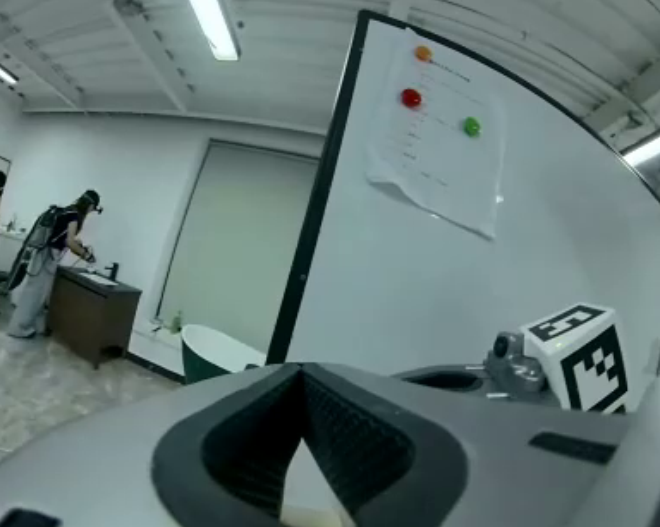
Is point x=133, y=52 nearer to the point the photo was taken from than the paper sheet at pixel x=439, y=160? No.
Which one's further back, point x=244, y=280 or point x=509, y=232? Point x=244, y=280.
Say which is nearer to the lens: point x=177, y=189 or point x=439, y=30. Point x=439, y=30.
